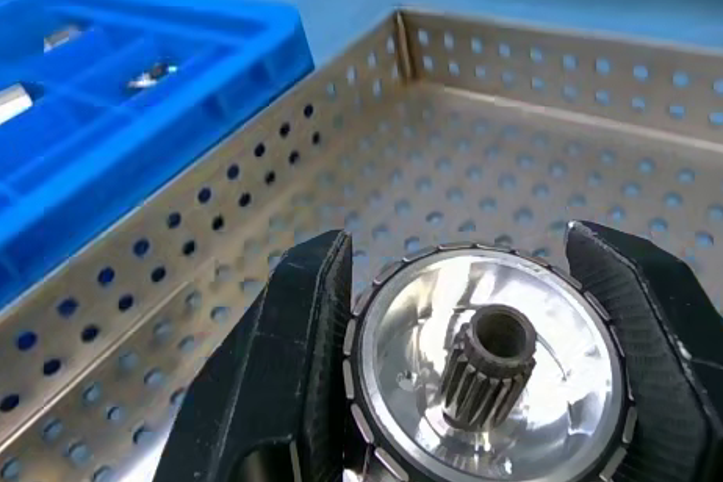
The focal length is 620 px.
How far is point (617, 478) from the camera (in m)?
0.08
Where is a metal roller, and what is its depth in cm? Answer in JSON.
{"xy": [490, 370], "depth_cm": 6.8}
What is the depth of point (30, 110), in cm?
29.3
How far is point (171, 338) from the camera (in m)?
0.21
